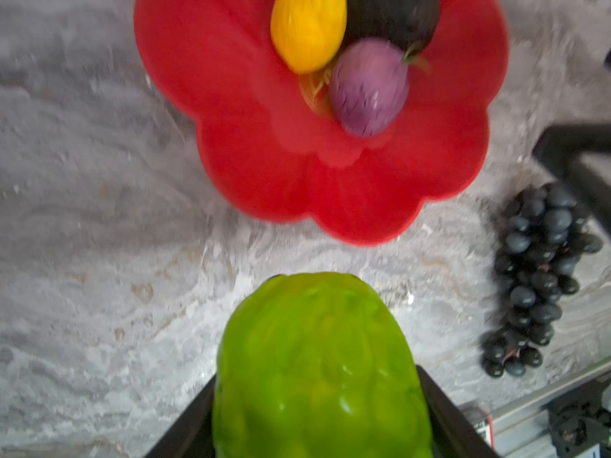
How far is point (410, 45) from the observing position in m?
0.186

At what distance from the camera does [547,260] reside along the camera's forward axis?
219 millimetres

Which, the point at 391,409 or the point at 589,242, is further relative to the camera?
the point at 589,242

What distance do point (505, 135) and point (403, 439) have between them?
305 mm

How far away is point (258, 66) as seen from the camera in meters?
0.208

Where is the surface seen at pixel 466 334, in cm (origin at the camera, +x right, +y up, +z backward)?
(17.0, -10.4, -25.9)

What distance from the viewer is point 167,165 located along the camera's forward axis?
0.659 feet

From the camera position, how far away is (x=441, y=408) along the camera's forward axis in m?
0.064

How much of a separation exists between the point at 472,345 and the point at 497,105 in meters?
0.234

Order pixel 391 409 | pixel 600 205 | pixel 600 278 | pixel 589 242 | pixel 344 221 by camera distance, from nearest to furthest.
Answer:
pixel 391 409 < pixel 600 205 < pixel 344 221 < pixel 589 242 < pixel 600 278

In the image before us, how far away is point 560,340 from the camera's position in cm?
28.5

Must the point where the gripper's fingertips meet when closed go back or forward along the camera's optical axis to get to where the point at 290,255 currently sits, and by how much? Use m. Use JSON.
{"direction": "forward", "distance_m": 0.128}

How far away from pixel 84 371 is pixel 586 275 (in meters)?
0.510

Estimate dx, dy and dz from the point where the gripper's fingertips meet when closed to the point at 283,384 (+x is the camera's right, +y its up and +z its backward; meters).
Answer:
(-0.009, 0.019, 0.032)

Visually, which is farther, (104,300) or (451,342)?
(451,342)

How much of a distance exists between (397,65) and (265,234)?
150 mm

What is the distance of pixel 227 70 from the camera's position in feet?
0.631

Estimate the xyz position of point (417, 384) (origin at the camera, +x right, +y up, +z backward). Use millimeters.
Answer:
(31, -40, -68)

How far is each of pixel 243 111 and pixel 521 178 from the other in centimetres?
28.8

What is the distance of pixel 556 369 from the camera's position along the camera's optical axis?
0.939 feet

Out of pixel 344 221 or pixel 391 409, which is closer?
pixel 391 409

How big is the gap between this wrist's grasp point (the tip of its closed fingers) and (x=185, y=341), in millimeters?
155

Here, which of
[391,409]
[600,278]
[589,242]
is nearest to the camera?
[391,409]

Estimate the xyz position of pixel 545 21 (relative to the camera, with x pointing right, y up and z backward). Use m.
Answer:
(0.254, 0.205, -0.263)

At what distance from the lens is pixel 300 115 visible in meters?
0.216

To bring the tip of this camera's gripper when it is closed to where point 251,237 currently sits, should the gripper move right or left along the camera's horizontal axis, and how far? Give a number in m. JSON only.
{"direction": "left", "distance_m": 0.048}

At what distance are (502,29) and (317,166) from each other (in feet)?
0.564
